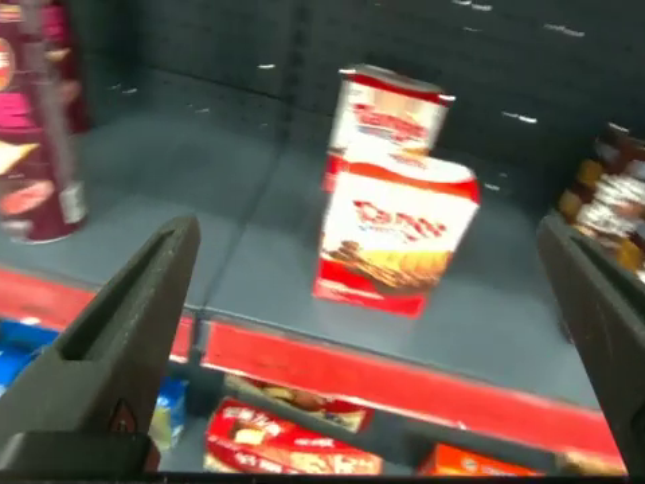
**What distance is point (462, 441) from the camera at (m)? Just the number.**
0.708

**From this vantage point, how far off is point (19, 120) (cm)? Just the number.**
29.8

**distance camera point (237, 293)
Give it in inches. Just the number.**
14.6

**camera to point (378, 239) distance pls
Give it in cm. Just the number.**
33.0

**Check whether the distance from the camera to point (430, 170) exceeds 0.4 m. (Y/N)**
N

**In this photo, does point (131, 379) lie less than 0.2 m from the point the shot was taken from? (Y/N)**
Y

